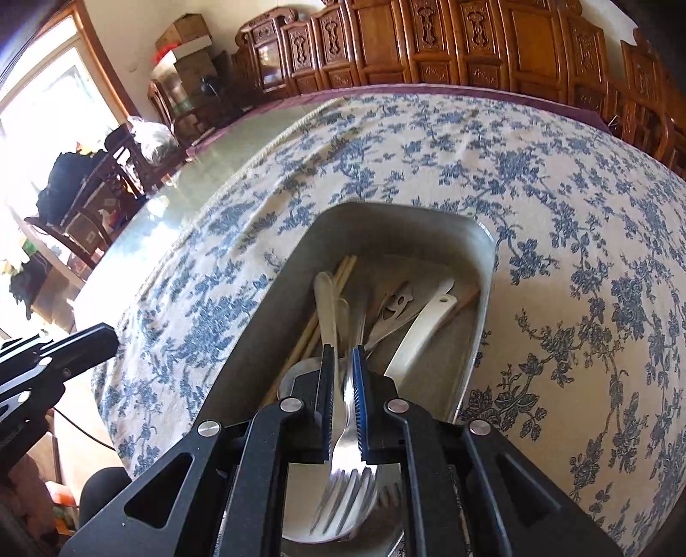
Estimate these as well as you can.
Prompt: What is the direct line distance between the point at column 250, row 131 and the point at column 492, row 319? Answer in centimetres. A rough figure will do.
Response: Around 71 cm

Prompt: So how far away from us is the point at column 185, row 122 in this picture? Answer in centimetres. A rough figure will do.
Response: Around 117 cm

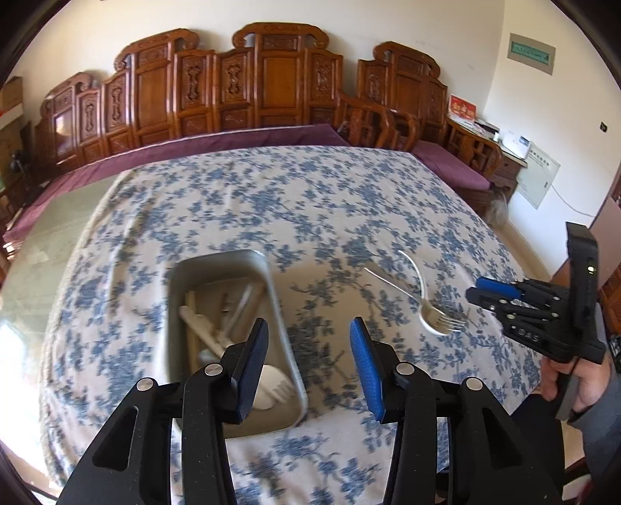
Prompt: What is the direct line distance between the point at column 367, row 153 and the point at column 427, row 345? Answer in centimetres. A rough figure will do.
Response: Around 63 cm

Prompt: So how far away from us is the point at column 407, row 234 in this picture? Answer in centimetres. A rough figure will do.
Response: Around 43 cm

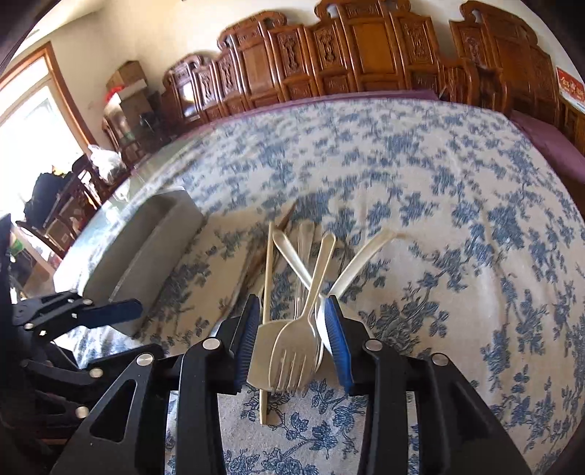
Prompt: What is the direct line distance between the point at column 410, row 194 and the point at column 356, row 205? Answer in centimetres. A rough figure will do.
Response: Around 7 cm

Prompt: So how far away from us is the point at column 155, row 325 in this picture? Answer in centimetres. A rough figure will do.
Response: Around 21 cm

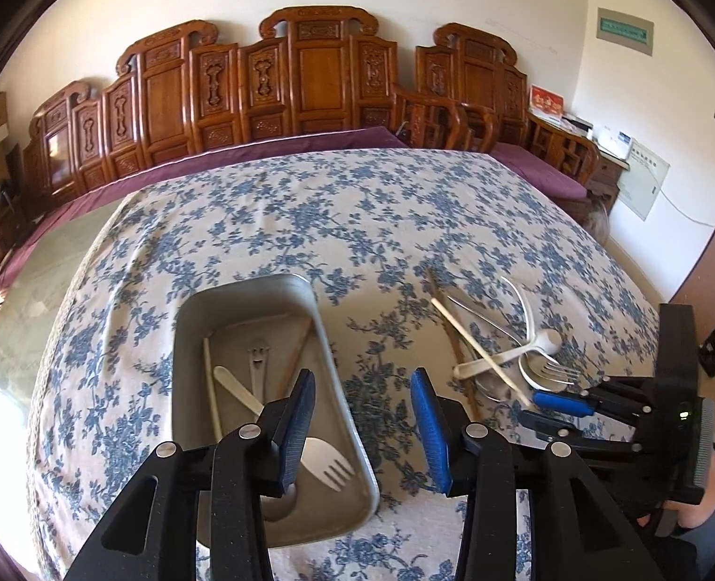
Prompt: What is the direct line distance between the point at column 471, row 242 and the point at column 431, row 203? Answer in centimetres. A rough figure will do.
Response: Around 11 cm

Prompt: So how far away from us is the point at column 272, row 163 in this picture? Answer in centimetres. A rough figure will do.
Response: Around 58 cm

